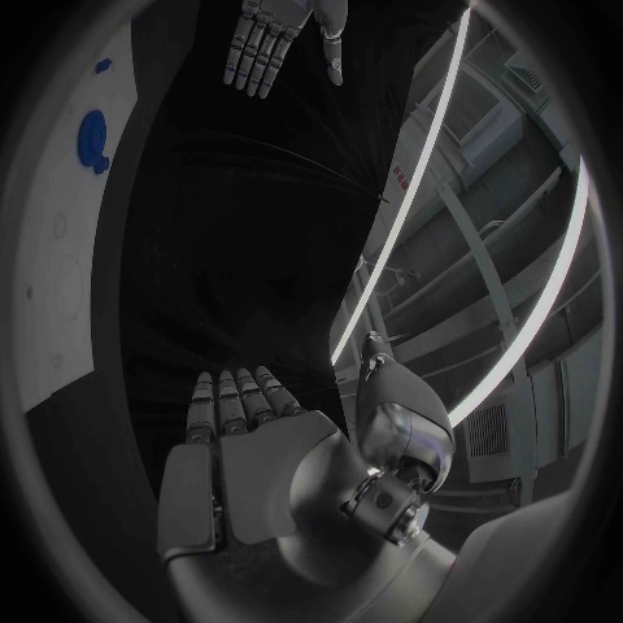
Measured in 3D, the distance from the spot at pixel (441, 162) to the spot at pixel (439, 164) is 4 cm.
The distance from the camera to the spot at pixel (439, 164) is 146 cm.
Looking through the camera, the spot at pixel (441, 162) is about 143 cm away.
